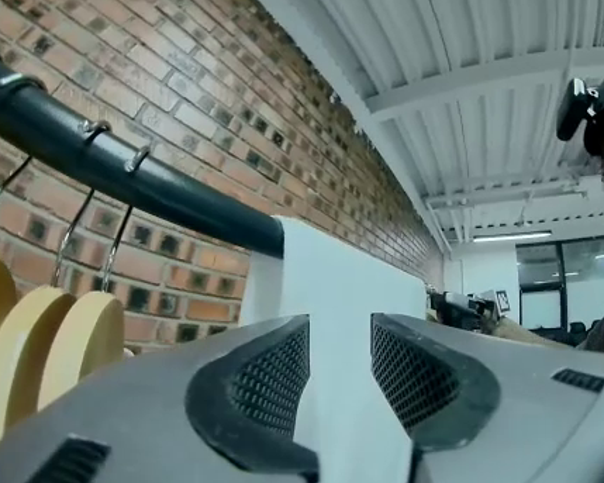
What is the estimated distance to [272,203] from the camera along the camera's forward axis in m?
0.66

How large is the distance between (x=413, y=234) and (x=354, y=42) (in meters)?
1.70

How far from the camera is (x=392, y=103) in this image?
119.0 centimetres

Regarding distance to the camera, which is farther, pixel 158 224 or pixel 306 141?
pixel 306 141

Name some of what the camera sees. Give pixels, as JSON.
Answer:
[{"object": "cloth", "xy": [331, 279]}]

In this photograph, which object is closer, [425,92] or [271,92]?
[271,92]

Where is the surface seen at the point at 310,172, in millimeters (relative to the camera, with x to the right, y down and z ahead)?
(28, -265, 791)

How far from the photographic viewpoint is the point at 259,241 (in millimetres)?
129

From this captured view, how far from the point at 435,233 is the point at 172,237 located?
320.7 cm

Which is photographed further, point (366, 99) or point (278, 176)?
point (366, 99)

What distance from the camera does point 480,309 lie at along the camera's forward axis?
1.181 ft

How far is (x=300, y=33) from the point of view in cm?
71.5

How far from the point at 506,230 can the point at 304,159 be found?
405.7 centimetres

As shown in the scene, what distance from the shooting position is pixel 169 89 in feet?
1.34

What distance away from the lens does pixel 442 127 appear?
140.4 centimetres

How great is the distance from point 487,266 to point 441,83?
11.323 feet

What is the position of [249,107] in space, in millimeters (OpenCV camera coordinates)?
(-173, -404, 582)

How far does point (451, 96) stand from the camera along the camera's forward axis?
94.6cm
